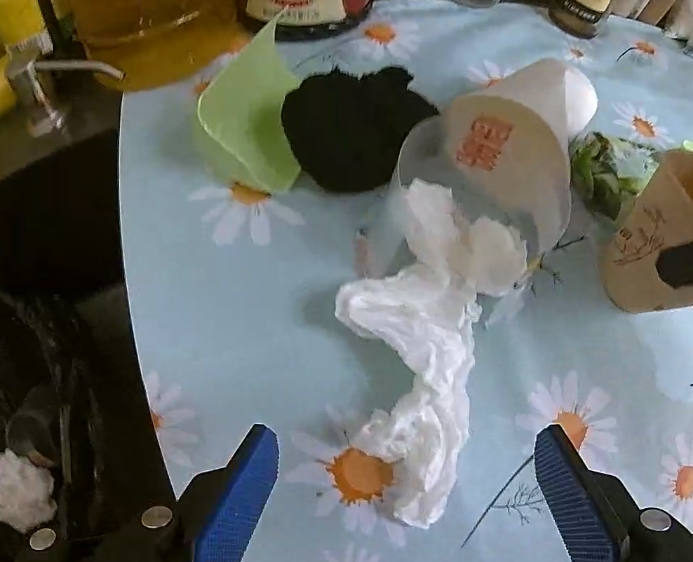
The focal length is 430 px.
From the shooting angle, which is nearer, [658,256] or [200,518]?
[200,518]

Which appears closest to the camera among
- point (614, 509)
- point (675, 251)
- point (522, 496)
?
point (614, 509)

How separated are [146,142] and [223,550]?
23.1cm

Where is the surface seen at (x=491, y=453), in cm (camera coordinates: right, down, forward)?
(6.6, 8.0, 18.2)

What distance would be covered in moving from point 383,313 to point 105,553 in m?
0.14

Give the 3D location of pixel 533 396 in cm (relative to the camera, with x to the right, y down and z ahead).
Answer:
(9.1, 5.6, 19.3)

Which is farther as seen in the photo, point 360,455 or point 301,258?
point 301,258

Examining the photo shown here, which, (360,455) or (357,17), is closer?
(360,455)

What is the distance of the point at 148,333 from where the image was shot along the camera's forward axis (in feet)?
0.63

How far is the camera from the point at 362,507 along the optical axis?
0.17 metres

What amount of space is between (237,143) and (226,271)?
63 millimetres

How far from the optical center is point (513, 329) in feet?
0.67

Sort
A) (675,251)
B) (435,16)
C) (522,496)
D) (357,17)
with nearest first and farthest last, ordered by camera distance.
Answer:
(675,251)
(522,496)
(357,17)
(435,16)

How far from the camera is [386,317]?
0.18m

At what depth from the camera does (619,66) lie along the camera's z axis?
0.31m

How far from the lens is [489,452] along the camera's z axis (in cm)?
18.2

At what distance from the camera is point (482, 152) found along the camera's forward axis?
0.637 feet

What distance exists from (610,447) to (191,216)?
9.93 inches

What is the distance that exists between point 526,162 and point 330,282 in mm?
109

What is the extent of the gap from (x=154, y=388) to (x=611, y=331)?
240 millimetres

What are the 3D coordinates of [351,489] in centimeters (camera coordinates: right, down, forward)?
(0.0, 9.0, 17.3)

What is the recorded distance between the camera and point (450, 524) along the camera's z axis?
6.64 inches

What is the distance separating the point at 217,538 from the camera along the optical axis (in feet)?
0.24
